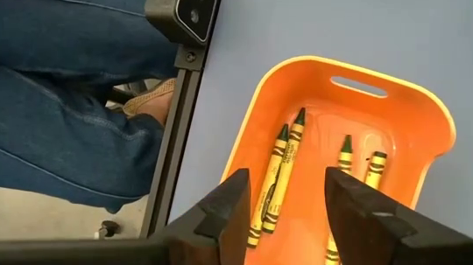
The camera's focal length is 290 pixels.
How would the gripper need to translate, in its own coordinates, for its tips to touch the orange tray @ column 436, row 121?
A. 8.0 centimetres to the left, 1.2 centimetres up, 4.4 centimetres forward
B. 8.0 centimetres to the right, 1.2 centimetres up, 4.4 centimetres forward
B
